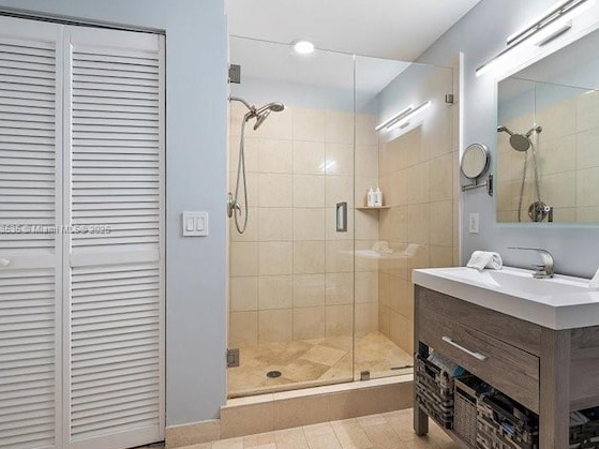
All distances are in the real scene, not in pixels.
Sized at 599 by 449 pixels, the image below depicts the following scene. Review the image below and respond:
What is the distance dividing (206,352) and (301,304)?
706 mm

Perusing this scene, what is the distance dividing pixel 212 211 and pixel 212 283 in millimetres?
348

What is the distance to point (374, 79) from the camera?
85.4 inches

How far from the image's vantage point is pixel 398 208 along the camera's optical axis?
221cm

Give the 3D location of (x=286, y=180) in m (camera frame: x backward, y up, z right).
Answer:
(-2.14, 0.27, -0.08)

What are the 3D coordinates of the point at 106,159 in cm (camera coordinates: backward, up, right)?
(-158, 29, -87)

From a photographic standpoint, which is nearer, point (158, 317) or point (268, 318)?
point (158, 317)

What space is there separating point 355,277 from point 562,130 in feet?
4.40

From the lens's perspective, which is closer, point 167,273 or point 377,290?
point 167,273

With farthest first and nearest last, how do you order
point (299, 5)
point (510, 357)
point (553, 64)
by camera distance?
point (299, 5) > point (553, 64) > point (510, 357)

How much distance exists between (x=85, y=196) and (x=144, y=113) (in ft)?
1.51

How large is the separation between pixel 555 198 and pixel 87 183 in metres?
2.10

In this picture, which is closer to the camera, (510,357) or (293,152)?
(510,357)

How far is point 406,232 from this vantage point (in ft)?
7.35

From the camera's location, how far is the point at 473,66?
2.03 metres

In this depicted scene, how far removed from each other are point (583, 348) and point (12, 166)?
221cm

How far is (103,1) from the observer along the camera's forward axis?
1.55 metres

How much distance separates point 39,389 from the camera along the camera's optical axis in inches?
59.8

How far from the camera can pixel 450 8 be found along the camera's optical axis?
2.04 metres

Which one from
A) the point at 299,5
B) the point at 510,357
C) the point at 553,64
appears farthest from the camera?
the point at 299,5

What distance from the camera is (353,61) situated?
6.90 feet

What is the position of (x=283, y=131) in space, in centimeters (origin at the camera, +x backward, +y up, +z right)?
(-212, 57, -10)

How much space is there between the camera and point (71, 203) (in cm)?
155
